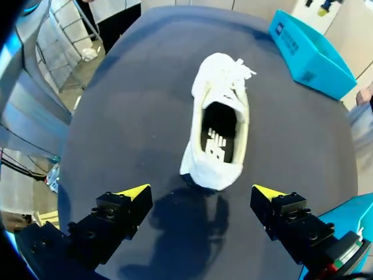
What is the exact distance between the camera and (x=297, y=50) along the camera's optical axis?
0.862 ft

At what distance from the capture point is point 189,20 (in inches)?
17.03

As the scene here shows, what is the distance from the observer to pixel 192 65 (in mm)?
326

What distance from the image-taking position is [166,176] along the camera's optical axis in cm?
24.0

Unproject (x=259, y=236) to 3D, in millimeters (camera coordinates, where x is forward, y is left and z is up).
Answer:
(192, -134, -190)

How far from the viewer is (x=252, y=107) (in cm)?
28.2

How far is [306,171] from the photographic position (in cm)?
22.7

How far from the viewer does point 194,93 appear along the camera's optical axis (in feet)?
0.94

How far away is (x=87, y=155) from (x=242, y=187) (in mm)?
329

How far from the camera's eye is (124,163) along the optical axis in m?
0.25

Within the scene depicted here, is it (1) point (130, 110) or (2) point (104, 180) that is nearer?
(2) point (104, 180)

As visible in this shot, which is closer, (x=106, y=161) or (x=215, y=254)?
(x=215, y=254)

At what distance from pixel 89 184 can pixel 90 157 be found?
61 mm

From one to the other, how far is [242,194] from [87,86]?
494 mm

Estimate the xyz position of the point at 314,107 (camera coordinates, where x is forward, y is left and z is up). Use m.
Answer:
(0.283, -0.390, 0.100)

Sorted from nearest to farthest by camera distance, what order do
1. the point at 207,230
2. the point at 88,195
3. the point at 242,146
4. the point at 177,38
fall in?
1. the point at 242,146
2. the point at 207,230
3. the point at 88,195
4. the point at 177,38

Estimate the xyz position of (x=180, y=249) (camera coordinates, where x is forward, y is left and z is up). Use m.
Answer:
(0.194, 0.017, -0.197)

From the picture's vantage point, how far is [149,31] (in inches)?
16.00

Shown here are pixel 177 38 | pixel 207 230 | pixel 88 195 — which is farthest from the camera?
pixel 177 38

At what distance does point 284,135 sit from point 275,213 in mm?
263

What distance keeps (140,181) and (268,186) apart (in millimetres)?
244

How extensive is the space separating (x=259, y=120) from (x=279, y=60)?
11.40 inches

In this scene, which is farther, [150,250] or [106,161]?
[106,161]
